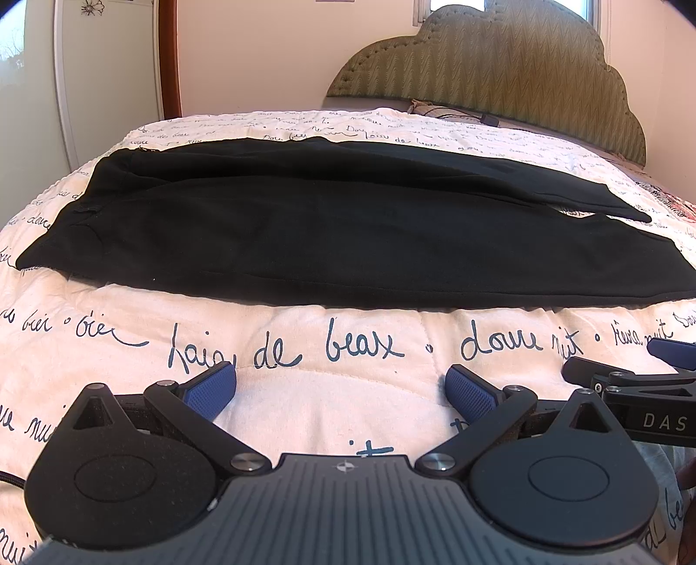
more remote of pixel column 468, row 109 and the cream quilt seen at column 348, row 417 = Pixel column 468, row 109
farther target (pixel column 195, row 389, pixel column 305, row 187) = Pixel column 305, row 187
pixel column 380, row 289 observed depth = 207 mm
